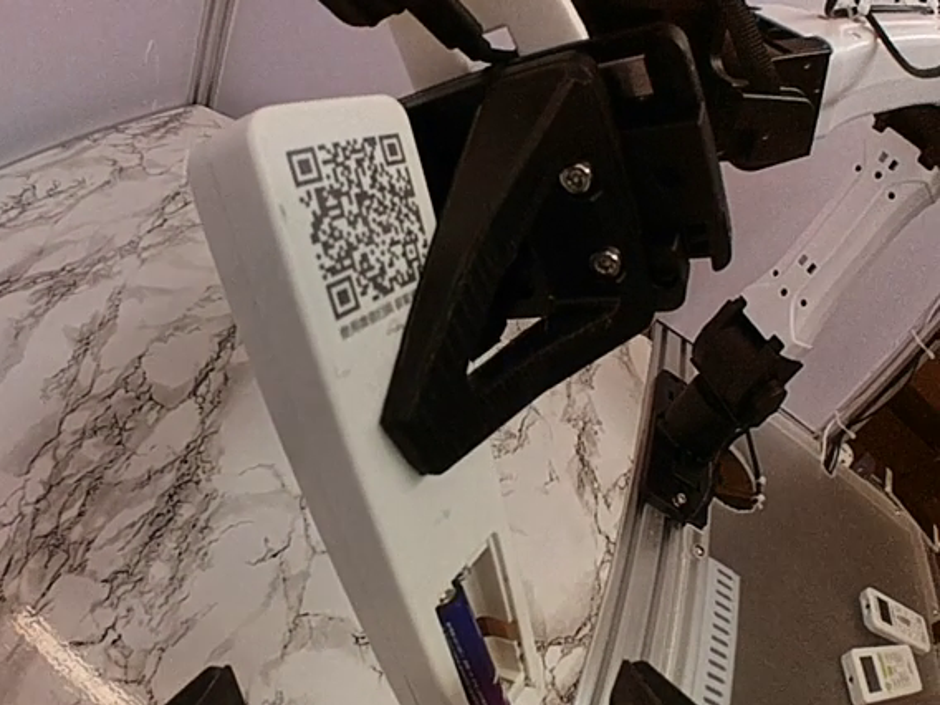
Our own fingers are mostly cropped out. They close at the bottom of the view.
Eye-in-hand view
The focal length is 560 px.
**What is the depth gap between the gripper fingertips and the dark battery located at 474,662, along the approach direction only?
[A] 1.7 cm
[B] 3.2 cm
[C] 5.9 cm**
[A] 1.7 cm

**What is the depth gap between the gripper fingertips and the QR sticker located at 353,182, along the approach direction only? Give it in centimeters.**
2.1 cm

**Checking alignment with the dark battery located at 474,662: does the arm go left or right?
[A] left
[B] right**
[B] right

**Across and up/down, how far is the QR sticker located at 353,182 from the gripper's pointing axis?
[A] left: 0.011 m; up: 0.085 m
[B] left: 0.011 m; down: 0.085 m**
[A] left: 0.011 m; up: 0.085 m

